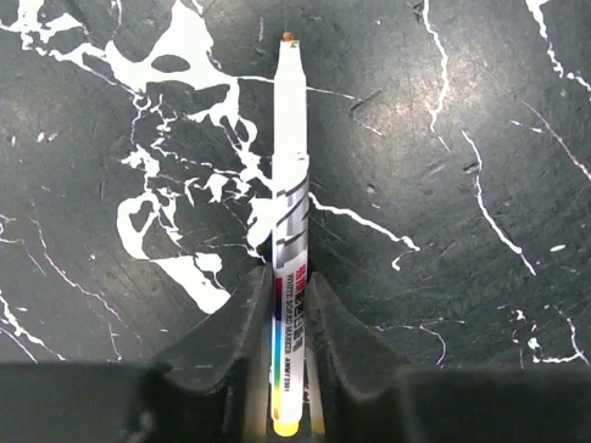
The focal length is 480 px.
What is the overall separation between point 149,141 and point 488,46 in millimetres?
94

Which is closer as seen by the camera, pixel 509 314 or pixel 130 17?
pixel 130 17

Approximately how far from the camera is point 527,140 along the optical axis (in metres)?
0.132

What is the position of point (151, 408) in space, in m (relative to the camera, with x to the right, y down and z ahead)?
(-0.012, 0.015, 0.039)

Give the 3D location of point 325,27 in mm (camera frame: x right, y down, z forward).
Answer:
(8, -49, 120)

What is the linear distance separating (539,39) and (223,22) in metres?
0.081

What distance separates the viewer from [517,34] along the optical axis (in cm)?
12.1

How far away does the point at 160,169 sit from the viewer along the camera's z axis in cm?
13.6

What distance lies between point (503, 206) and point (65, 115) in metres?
0.127

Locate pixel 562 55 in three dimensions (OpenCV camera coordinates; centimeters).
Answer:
(6.9, -4.3, 12.3)

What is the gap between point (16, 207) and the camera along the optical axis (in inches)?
5.54

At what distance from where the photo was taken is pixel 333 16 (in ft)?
0.391

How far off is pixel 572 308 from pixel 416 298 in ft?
0.170

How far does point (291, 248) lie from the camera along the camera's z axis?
134mm

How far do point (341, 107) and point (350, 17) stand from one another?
23mm

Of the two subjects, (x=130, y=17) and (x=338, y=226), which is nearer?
(x=130, y=17)

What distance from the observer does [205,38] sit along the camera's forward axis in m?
0.121

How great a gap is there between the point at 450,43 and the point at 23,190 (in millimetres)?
126

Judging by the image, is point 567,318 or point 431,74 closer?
point 431,74

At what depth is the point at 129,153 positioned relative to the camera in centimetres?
13.4

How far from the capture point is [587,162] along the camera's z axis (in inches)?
5.31
